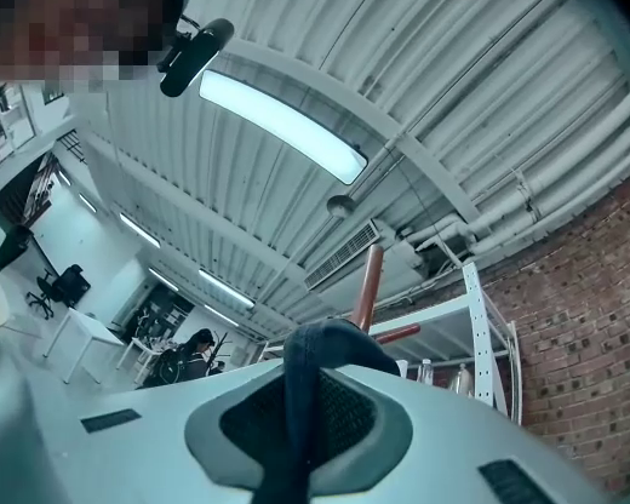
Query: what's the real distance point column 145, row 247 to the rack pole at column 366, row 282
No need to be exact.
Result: 21 ft
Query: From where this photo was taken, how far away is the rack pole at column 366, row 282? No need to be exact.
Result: 1 ft
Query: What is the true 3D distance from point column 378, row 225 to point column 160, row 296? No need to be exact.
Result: 20 ft
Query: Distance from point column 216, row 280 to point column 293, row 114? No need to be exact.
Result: 10 ft
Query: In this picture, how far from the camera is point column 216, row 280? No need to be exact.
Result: 10 ft
